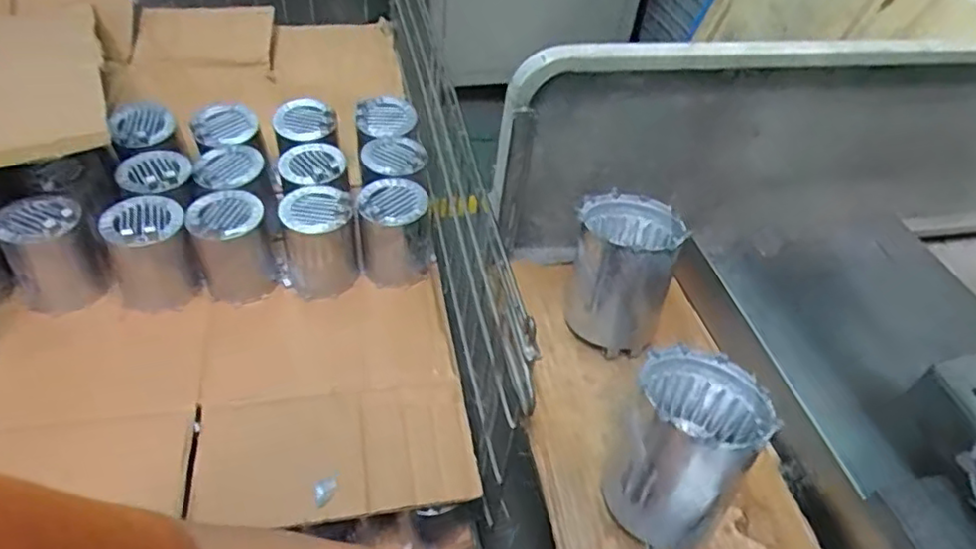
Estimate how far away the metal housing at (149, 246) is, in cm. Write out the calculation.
Edge pixels: (133, 197), (162, 309)
True span ≈ 14.2 cm
Span in the image = sqrt((162 - 133)^2 + (309 - 197)^2) = 116 px
Focal length ≈ 640 px
Distance = focal length * true span / span in the image = 640 * 14.2 / 116 = 78.3 cm
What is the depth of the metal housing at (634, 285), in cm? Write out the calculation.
Edge pixels: (613, 192), (613, 357)
True span ≈ 15.5 cm
Span in the image = 357 - 192 = 165 px
Distance = focal length * true span / span in the image = 640 * 15.5 / 165 = 60.1 cm
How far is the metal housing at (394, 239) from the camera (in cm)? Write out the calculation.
Edge pixels: (394, 178), (394, 287)
True span ≈ 14.1 cm
Span in the image = 287 - 178 = 109 px
Distance = focal length * true span / span in the image = 640 * 14.1 / 109 = 82.8 cm
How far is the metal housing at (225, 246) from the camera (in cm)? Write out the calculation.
Edge pixels: (219, 191), (247, 302)
True span ≈ 14.4 cm
Span in the image = sqrt((247 - 219)^2 + (302 - 191)^2) = 114 px
Distance = focal length * true span / span in the image = 640 * 14.4 / 114 = 80.8 cm
